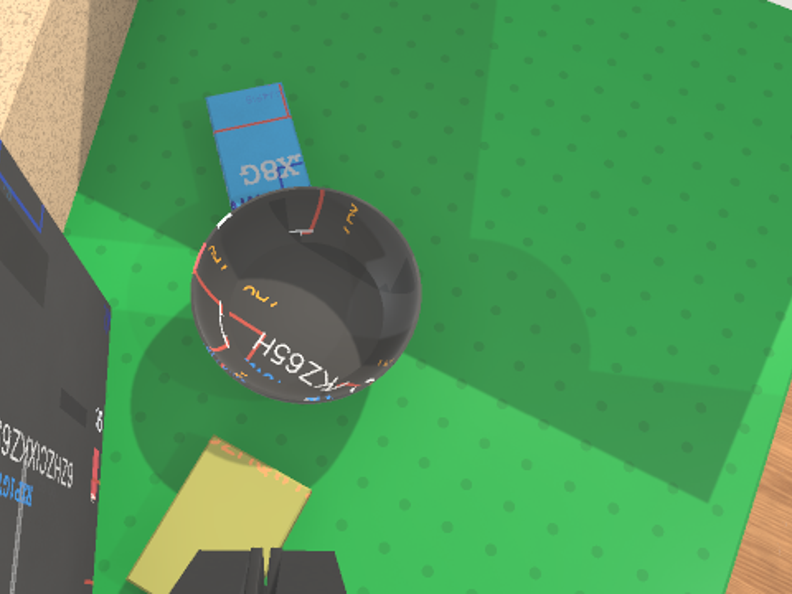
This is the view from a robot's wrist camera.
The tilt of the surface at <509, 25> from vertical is 90 deg.
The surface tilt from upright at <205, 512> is 90 deg.
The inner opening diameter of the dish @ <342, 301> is 8.0 cm.
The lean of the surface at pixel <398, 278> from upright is 26 deg.
